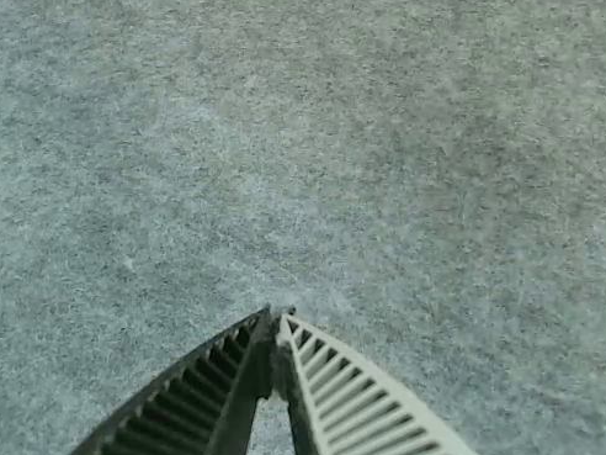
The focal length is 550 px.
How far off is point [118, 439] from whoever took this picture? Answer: 85 mm
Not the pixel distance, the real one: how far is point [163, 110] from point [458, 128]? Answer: 142 mm
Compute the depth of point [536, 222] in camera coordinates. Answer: 250 mm
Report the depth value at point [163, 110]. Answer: 265 mm
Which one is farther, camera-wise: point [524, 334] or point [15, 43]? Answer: point [15, 43]
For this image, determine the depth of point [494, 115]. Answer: 278 mm
